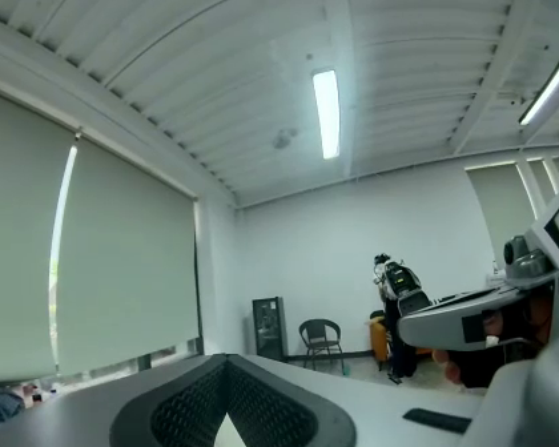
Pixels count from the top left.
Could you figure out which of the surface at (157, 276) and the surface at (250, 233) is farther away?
surface at (250, 233)
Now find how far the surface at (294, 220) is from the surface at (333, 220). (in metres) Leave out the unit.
0.59
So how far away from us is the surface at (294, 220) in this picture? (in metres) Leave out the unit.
3.28
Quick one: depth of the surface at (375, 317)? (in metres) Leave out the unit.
2.63
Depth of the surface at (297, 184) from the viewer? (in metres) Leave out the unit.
3.32
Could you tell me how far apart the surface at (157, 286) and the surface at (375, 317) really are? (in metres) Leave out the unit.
2.83
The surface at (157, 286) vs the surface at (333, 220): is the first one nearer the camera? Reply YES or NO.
YES
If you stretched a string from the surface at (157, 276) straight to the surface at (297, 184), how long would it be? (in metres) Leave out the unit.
2.48
